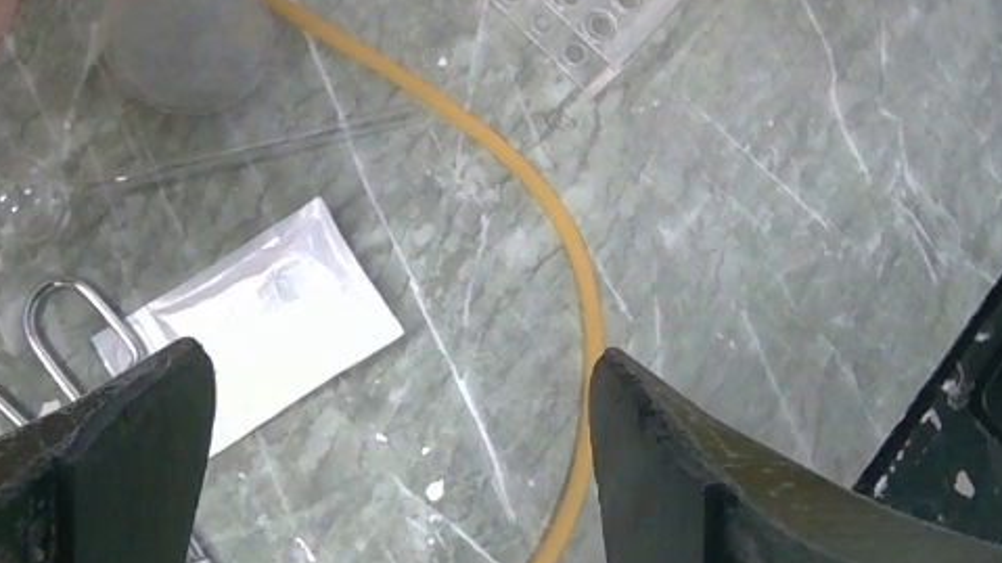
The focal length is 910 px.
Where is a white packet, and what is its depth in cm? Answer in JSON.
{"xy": [281, 310], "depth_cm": 32.8}
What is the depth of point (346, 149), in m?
0.359
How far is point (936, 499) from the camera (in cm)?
39.0
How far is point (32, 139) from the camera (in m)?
0.332
